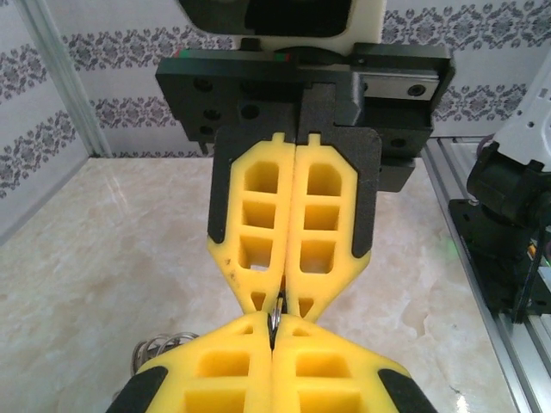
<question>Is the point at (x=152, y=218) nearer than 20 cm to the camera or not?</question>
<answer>no</answer>
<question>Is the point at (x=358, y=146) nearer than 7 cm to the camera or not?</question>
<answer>no</answer>
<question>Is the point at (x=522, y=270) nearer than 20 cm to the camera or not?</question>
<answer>no</answer>
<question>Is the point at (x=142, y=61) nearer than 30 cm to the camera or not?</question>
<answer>no</answer>
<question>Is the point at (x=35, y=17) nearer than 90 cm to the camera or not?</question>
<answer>yes</answer>
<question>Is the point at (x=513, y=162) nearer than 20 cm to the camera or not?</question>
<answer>no</answer>
